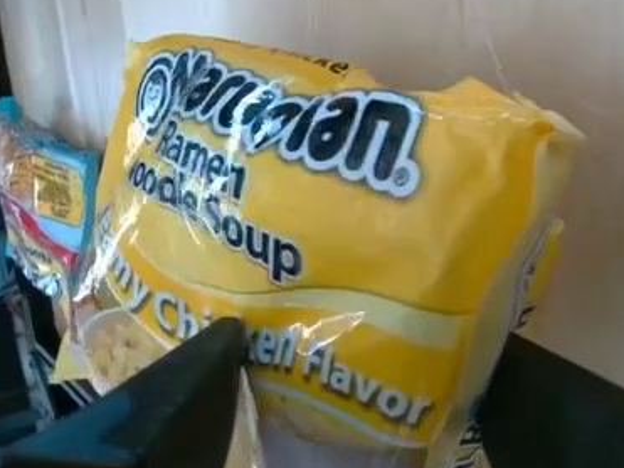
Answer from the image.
In the left-right direction, the yellow packet near (328, 255) is displaced from the claw by 6 millimetres left.
Viewed through the wrist-mounted camera, the yellow packet near (328, 255) is displaced vertically from the gripper's boresight by 26 millimetres up.
